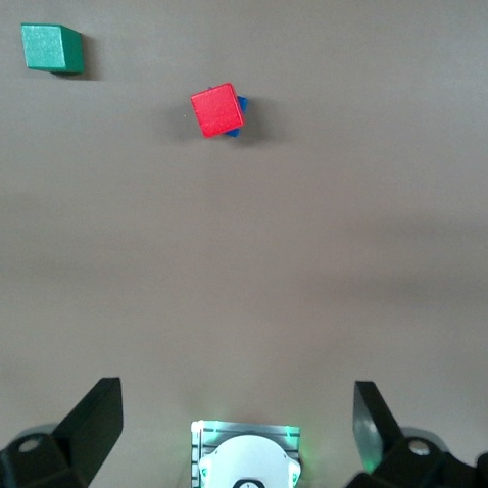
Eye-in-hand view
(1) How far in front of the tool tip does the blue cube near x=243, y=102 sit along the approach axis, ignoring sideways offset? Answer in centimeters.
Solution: 36.0 centimeters
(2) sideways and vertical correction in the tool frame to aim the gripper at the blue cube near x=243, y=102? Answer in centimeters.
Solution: left 1.7 centimeters; up 20.2 centimeters
